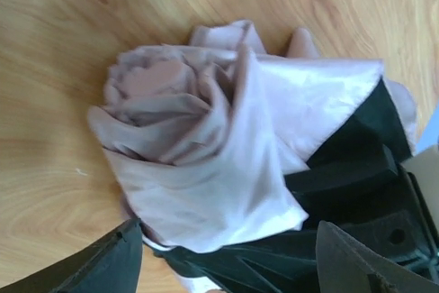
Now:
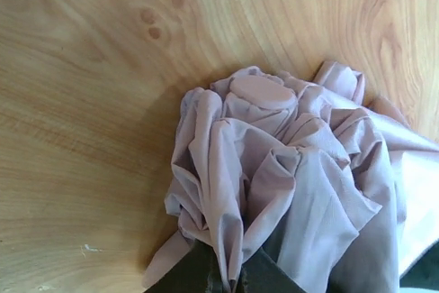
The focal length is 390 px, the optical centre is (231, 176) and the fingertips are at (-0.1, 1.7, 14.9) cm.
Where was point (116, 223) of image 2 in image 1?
[97, 152]
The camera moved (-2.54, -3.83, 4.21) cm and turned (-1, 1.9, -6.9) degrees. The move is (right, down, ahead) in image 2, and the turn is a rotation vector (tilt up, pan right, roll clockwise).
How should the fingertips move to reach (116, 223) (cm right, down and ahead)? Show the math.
Same point in image 1: (97, 152)
Lens distortion: small
Without the rotation = (97, 152) rotated by (1, -1.9, 6.9) degrees = (87, 128)
Parallax in y = 128 - 223 = -95 px
Pixels from centre = 128 - 176 = -48 px
Depth = (focal length · move down - pixels from centre · move ahead) / parallax = (390 · (-3.83) - (-48) · 4.21) / (-95) = (-1493.7 - (-202.08)) / (-95) = -1291.62 / (-95) = 13.6 cm
Right of the camera = (x - centre x) · depth / focal length = (116 - 231) · 13.6 / 390 = -4.0 cm
Down from the camera = (y - centre y) · depth / focal length = (223 - 176) · 13.6 / 390 = 1.6 cm
Offset = (right, down, depth) - fingertips = (-4.0, 1.6, 13.6) - (-0.1, 1.7, 14.9) = (-3.9, -0.1, -1.3) cm
Between the fingers? maybe
